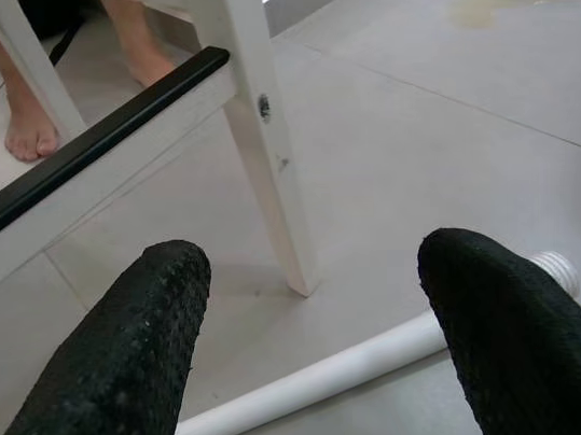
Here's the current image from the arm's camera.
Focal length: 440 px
How far away does the spot at pixel (511, 116) sit from the point where this was shot?
a: 30.6 centimeters
b: 66.8 centimeters
Answer: b: 66.8 centimeters
Estimate the distance from the camera to the spot at pixel (263, 25).
a: 30.1 centimeters
b: 64.5 centimeters
Answer: a: 30.1 centimeters
which one is more distant the spot at pixel (296, 421) or the spot at pixel (372, 280)
a: the spot at pixel (296, 421)
b: the spot at pixel (372, 280)
Answer: b: the spot at pixel (372, 280)
